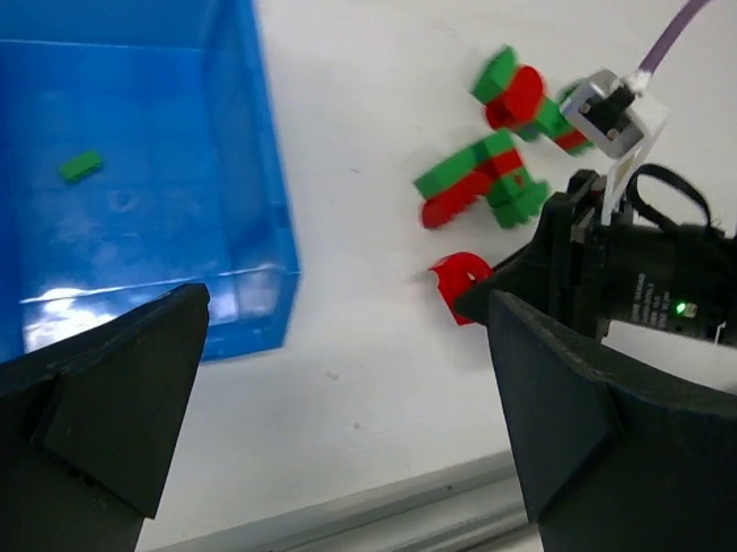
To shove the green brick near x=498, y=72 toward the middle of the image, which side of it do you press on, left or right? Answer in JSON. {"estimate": "right"}
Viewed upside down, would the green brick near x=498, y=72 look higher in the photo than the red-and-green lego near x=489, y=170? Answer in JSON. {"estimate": "no"}
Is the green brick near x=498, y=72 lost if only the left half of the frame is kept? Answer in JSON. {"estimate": "yes"}
